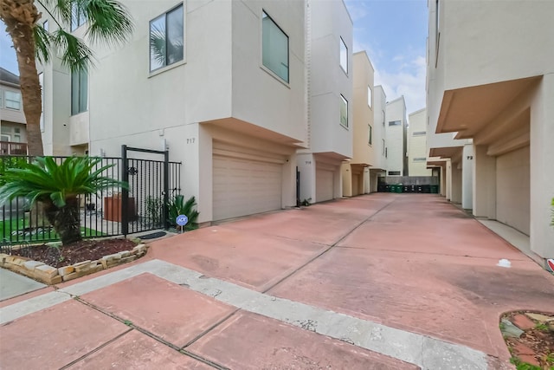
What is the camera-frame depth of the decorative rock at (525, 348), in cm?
212.5
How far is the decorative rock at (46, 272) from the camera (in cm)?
356.9
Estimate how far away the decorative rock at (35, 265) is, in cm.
379.1
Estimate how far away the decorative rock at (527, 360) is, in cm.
200.6
